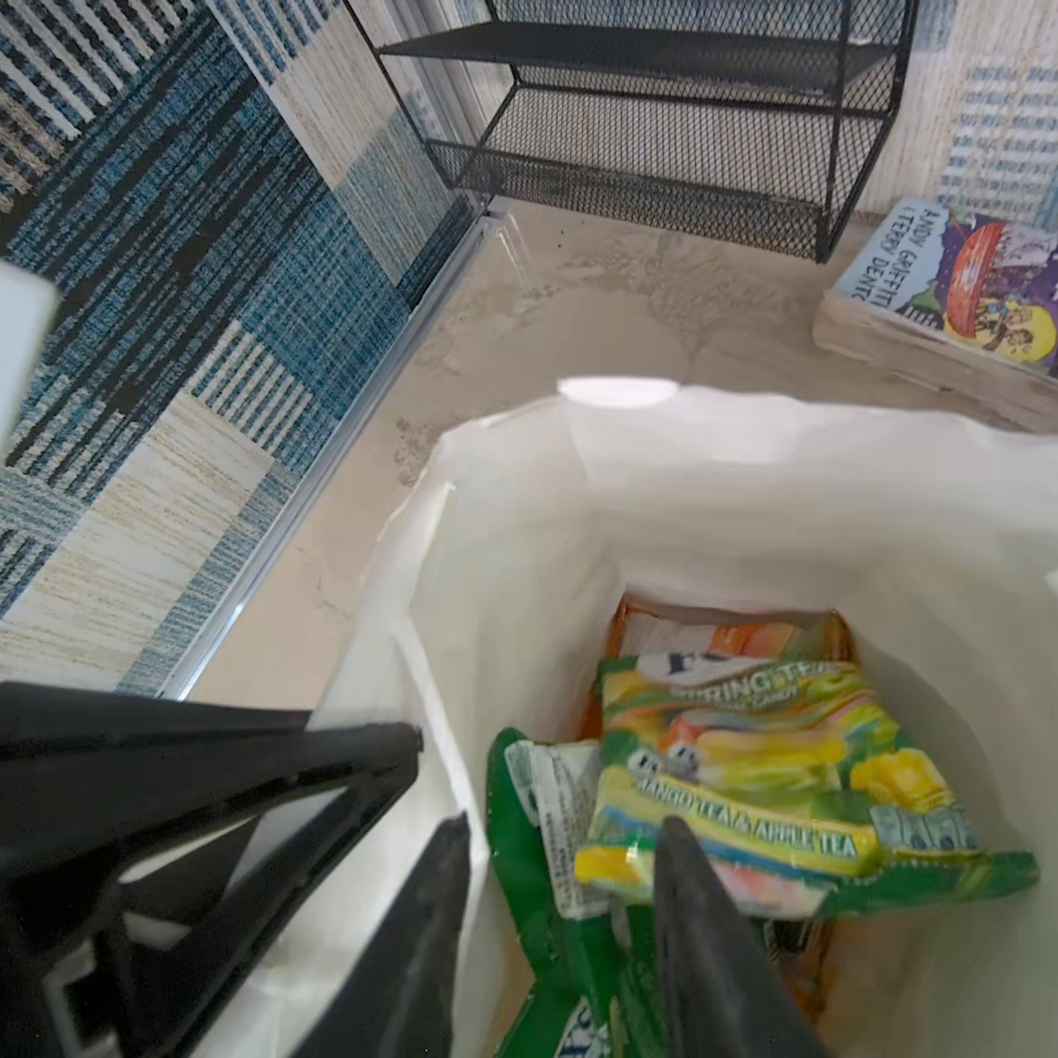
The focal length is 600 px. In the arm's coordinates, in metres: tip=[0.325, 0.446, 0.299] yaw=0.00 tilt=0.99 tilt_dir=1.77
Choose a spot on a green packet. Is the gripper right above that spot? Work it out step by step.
Green packet: at (555, 941)
Spot straight below the gripper: (706, 862)
Offset right in the picture ~ -0.041 m
Offset up in the picture ~ -0.022 m
Picture right, in the arm's axes = (cos(yaw), sin(yaw)) = (cos(0.00), sin(0.00)) = (1.000, 0.000)
Picture up, in the arm's axes = (-sin(yaw), cos(yaw)) = (0.000, 1.000)
Move = offset right * picture right + offset up * picture up = -0.041 * (1.000, 0.000) + (-0.022) * (0.000, 1.000) = (-0.041, -0.022) m
Goal = tip + move = (0.325, 0.446) + (-0.041, -0.022) = (0.284, 0.424) m
Length of the move = sqrt((-0.041)**2 + (-0.022)**2) = 0.047 m
Lined up (within 0.02 m)? 0.047 >= 0.02, so no
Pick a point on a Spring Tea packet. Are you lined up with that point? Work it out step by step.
Spring Tea packet: at (758, 770)
Spot straight below the gripper: (706, 862)
Offset right in the picture ~ 0.034 m
Offset up in the picture ~ 0.025 m
Picture right, in the arm's axes = (cos(yaw), sin(yaw)) = (cos(0.00), sin(0.00)) = (1.000, 0.000)
Picture up, in the arm's axes = (-sin(yaw), cos(yaw)) = (0.000, 1.000)
Move = offset right * picture right + offset up * picture up = 0.034 * (1.000, 0.000) + 0.025 * (0.000, 1.000) = (0.034, 0.025) m
Goal = tip + move = (0.325, 0.446) + (0.034, 0.025) = (0.359, 0.471) m
Length of the move = sqrt(0.034**2 + 0.025**2) = 0.042 m
Lined up (within 0.02 m)? 0.042 >= 0.02, so no
